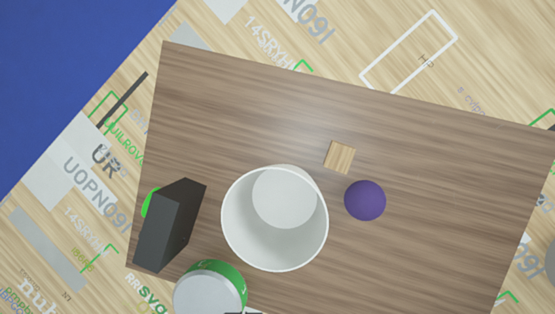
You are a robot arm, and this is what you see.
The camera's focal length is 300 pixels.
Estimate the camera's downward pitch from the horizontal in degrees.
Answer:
78
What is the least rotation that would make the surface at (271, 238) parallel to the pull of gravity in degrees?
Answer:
8
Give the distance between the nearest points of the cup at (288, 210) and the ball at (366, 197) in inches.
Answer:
0.9
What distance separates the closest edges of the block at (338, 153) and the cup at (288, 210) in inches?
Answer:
0.7
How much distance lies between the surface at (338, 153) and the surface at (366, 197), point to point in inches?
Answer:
2.0
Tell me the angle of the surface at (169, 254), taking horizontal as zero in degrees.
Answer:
90
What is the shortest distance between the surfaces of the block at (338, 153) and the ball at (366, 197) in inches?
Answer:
0.5
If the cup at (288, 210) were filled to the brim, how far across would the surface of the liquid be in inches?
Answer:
3.7
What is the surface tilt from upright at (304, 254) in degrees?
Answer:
6
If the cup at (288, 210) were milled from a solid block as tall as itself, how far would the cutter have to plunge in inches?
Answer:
3.0
